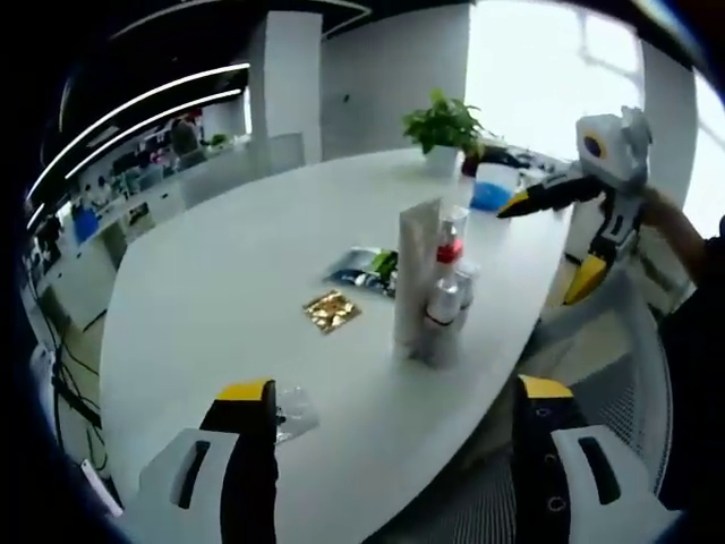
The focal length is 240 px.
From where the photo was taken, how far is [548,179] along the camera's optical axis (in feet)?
0.70

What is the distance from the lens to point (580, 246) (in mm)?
1615

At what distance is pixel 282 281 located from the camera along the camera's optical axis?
0.39m

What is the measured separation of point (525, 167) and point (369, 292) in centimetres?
128.3

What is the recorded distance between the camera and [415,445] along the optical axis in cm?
19.7

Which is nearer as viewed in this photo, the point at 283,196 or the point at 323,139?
the point at 283,196

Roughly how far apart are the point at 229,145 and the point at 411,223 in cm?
523.7

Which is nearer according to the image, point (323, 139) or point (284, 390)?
point (284, 390)

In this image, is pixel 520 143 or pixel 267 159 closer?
pixel 267 159

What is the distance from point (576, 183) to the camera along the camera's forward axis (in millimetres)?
182

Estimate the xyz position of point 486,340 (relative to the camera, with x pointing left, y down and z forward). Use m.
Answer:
(-0.135, 0.083, 0.299)

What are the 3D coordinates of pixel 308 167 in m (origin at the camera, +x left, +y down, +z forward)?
(0.385, -0.552, 1.053)

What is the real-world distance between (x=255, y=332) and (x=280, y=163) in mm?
1834

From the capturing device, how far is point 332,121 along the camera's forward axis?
9.251 ft

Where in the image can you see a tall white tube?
(415, 272)

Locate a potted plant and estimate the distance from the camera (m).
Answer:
(441, 125), 0.827 m

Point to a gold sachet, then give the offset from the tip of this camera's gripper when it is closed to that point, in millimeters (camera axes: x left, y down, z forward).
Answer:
[330,311], offset (79, -4, 214)

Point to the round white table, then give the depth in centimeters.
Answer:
(227, 272), 40.3 centimeters

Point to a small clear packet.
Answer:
[289,410]

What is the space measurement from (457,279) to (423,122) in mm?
927

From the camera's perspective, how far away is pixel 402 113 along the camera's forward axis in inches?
88.27

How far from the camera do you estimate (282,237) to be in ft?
1.66

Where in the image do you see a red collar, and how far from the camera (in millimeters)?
(452, 244), 231 millimeters
